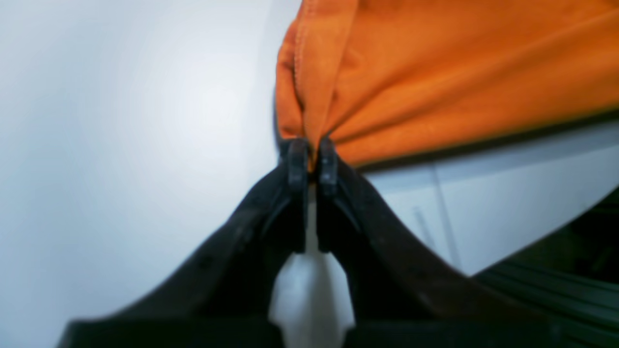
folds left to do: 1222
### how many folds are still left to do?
there are 1222 folds left to do.

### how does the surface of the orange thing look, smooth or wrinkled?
wrinkled, with soft folds

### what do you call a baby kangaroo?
a joey

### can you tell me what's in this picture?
a dark gripper is pinching the edge of a piece of orange fabric above a plain white surface.

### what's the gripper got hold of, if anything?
a piece of orange cloth

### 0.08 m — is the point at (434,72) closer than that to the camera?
no

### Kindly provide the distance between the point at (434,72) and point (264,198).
roughly 0.129 m

